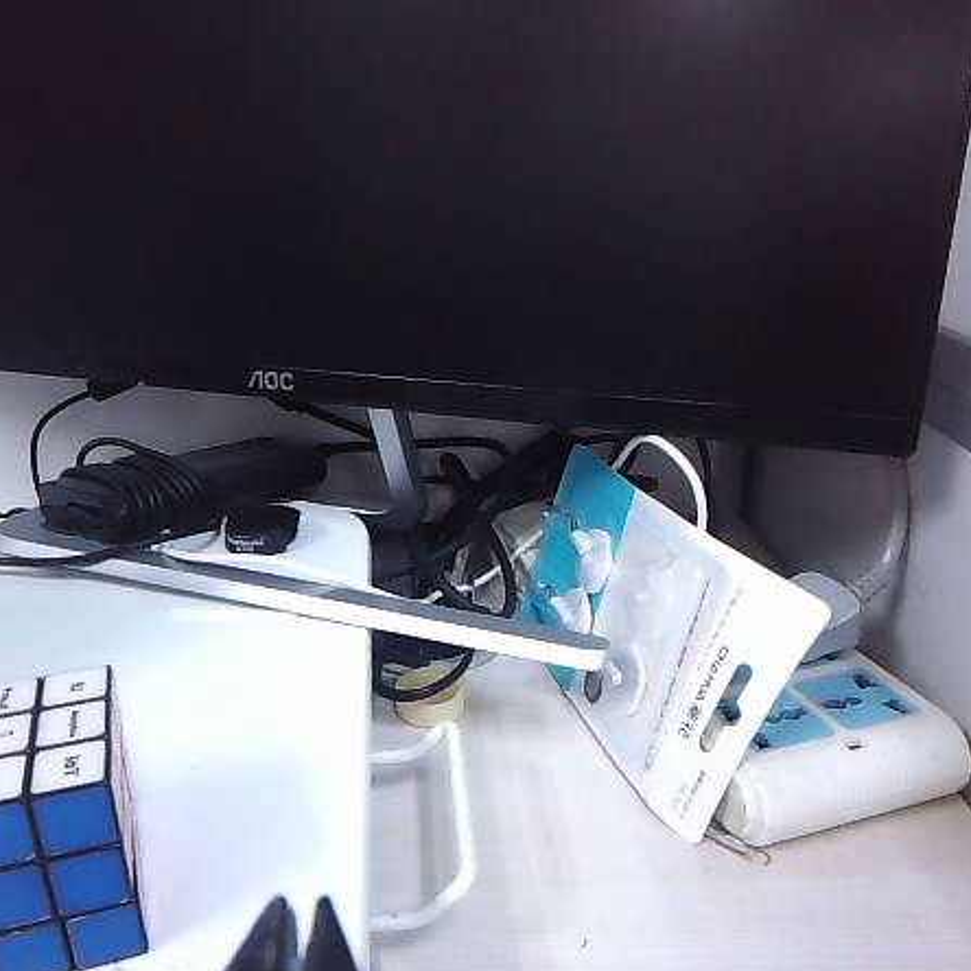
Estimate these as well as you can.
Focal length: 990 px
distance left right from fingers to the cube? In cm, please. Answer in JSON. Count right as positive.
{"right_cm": -8.7}
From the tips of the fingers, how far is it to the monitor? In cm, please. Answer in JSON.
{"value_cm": 36.6}
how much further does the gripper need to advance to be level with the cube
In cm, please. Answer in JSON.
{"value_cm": 10.3}
